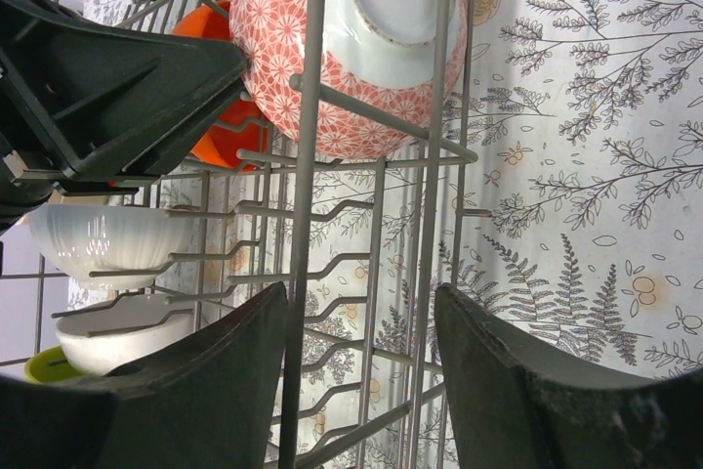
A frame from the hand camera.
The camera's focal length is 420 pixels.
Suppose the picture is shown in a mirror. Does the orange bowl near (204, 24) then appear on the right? yes
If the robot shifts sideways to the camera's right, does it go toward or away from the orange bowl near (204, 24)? away from
